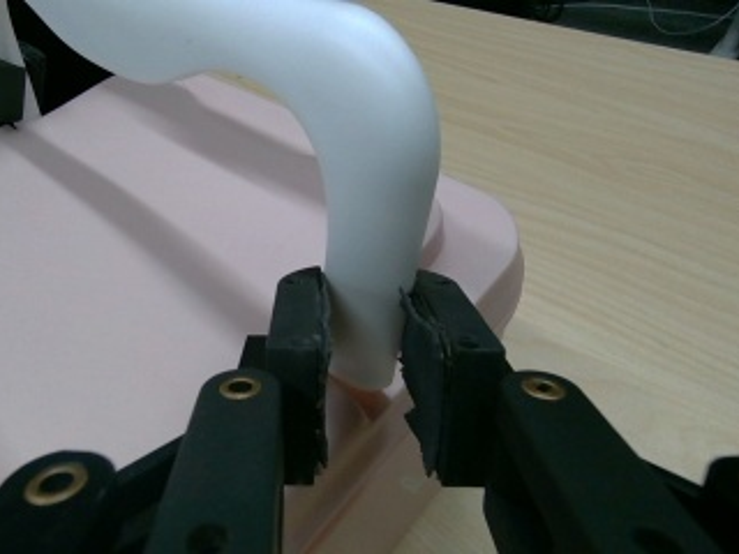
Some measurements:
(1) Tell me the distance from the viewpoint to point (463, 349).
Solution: roughly 7.1 cm
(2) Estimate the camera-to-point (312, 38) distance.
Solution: roughly 7.2 cm
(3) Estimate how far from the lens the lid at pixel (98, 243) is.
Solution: roughly 17.3 cm
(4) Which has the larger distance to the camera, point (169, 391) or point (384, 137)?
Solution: point (169, 391)
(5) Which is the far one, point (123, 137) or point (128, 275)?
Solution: point (123, 137)
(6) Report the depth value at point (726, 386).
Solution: roughly 27.0 cm
